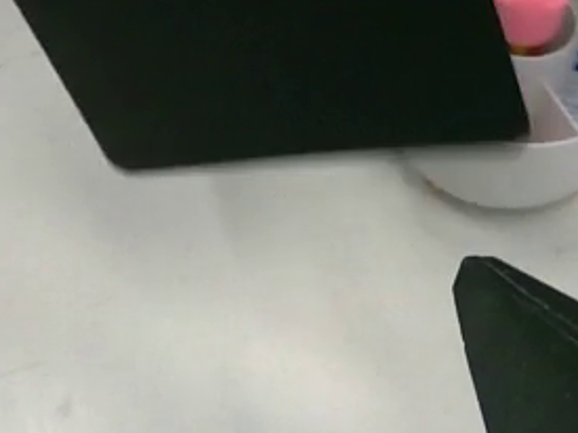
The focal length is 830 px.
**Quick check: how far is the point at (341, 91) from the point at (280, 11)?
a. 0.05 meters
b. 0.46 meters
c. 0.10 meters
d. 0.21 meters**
a

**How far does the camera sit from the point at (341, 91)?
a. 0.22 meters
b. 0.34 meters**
b

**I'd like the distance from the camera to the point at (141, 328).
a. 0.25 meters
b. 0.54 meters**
b

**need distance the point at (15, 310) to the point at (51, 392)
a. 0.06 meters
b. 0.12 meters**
a

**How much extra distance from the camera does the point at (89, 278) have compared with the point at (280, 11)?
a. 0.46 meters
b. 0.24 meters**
b

